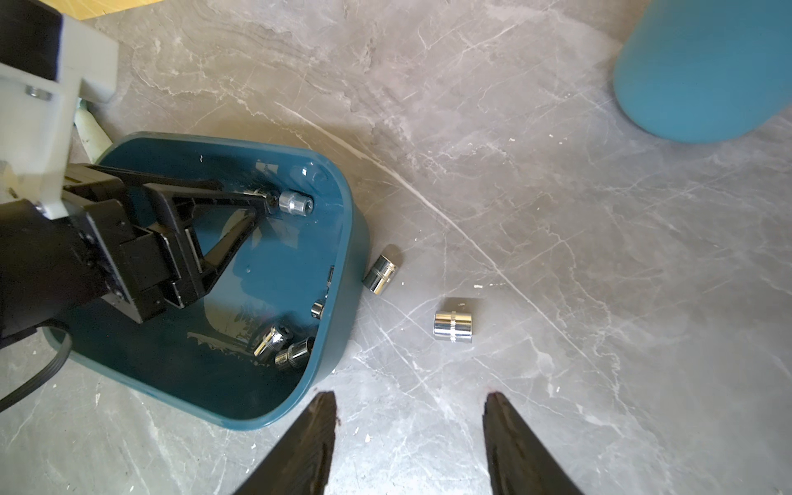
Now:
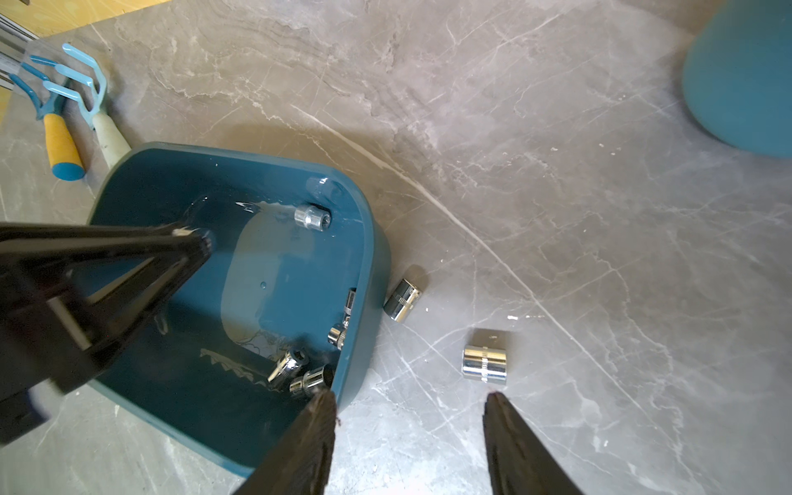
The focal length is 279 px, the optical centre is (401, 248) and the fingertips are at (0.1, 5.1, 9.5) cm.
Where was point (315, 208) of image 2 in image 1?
[298, 194]
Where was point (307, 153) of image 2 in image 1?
[291, 146]
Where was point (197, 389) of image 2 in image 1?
[188, 366]
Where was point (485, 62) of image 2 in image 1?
[452, 64]
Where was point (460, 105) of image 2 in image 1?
[431, 102]
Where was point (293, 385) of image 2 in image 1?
[278, 358]
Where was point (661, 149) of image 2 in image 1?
[599, 139]
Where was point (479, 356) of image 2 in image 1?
[448, 319]
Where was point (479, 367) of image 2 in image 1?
[447, 328]
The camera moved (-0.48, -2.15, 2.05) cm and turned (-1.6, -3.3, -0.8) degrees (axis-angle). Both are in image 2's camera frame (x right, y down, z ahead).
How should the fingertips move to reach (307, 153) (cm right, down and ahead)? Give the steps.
Match in image 1: (291, 146)
Lens distortion: small
With the camera's turn undone = (291, 146) rotated by (1.6, 3.3, 0.8) degrees = (310, 138)
Shift in y = 138 − 153 = -15 px
Pixels from centre = 138 − 248 = -110 px
Depth = (focal length × move down − pixels from centre × move ahead) ÷ shift = (279 × (-2.15) − (-110) × 2.05) ÷ (-15) = (-599.85 − (-225.5)) ÷ (-15) = -374.35 ÷ (-15) = 25.0 cm
Right of the camera ≈ -8.4 cm
Down from the camera ≈ -8.0 cm
Offset = (right, down, depth) − fingertips = (-8.4, -8.0, 25.0) − (0.1, 5.1, 9.5) = (-8.5, -13.1, 15.5) cm
Would the fingertips close on that exact spot? no
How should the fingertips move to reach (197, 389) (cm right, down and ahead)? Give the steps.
Match in image 1: (188, 366)
Lens distortion: small
With the camera's turn undone = (188, 366) rotated by (1.6, 3.3, 0.8) degrees = (213, 350)
Shift in y = 350 − 389 = -39 px
Pixels from centre = 350 − 248 = 102 px
Depth = (focal length × move down − pixels from centre × move ahead) ÷ shift = (279 × (-2.15) − 102 × 2.05) ÷ (-39) = (-599.85 − 209.1) ÷ (-39) = -808.95 ÷ (-39) = 20.7 cm
Right of the camera ≈ -15.2 cm
Down from the camera ≈ 9.7 cm
Offset = (right, down, depth) − fingertips = (-15.2, 9.7, 20.7) − (0.1, 5.1, 9.5) = (-15.3, 4.6, 11.2) cm
Would the fingertips close on that exact spot? no
